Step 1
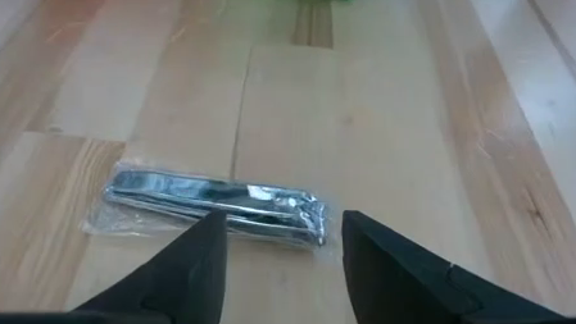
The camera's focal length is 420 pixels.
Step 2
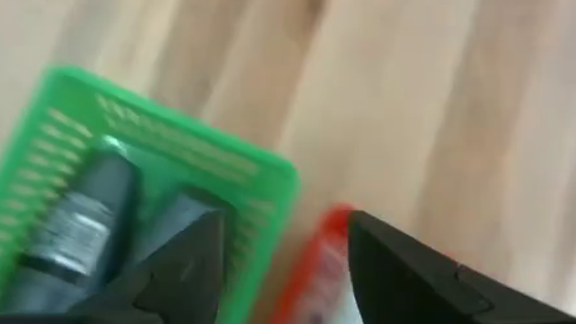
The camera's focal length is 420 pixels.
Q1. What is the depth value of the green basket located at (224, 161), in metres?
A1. The green basket located at (224, 161) is at a depth of 0.190 meters.

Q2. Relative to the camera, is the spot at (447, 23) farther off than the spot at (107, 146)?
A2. Yes.

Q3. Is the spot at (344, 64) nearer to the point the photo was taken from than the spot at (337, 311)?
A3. No.

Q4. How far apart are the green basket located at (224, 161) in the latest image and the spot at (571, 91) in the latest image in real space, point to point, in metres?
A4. The green basket located at (224, 161) in the latest image and the spot at (571, 91) in the latest image are 0.225 meters apart.

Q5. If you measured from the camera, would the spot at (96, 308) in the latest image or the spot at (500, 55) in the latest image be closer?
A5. Looking at the spot at (96, 308) in the latest image and the spot at (500, 55) in the latest image, the camera sits closer to the spot at (96, 308) in the latest image.

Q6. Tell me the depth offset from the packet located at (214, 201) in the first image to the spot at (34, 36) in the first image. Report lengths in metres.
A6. From the viewpoint, the spot at (34, 36) in the first image is farther than the packet located at (214, 201) in the first image by approximately 0.059 meters.

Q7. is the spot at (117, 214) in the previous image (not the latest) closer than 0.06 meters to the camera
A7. No.

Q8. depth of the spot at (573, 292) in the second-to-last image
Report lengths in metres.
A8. The spot at (573, 292) in the second-to-last image has a depth from the camera of 0.149 meters.

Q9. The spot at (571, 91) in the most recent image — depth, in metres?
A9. As far as I can tell, the spot at (571, 91) in the most recent image is 0.272 meters from the camera.

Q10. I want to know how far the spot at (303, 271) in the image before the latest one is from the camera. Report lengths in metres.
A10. The spot at (303, 271) in the image before the latest one lies at roughly 0.141 meters from the camera.

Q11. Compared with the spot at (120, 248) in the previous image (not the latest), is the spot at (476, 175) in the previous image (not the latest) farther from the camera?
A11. Yes.

